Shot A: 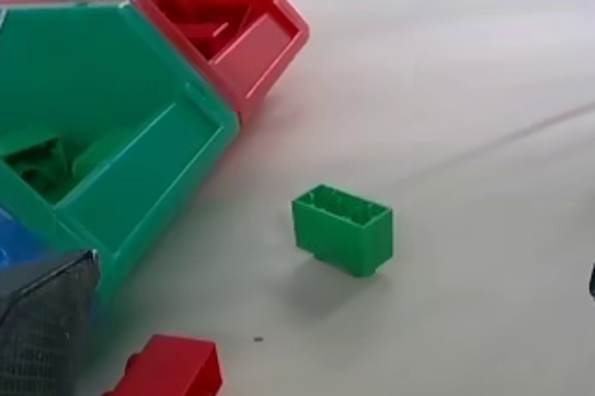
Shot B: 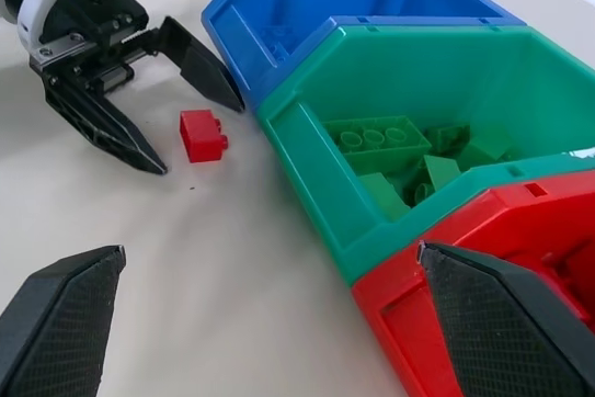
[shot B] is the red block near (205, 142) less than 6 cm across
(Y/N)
Y.
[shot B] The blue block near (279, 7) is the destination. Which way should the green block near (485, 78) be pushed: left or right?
Left.
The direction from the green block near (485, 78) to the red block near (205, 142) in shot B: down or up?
Down.
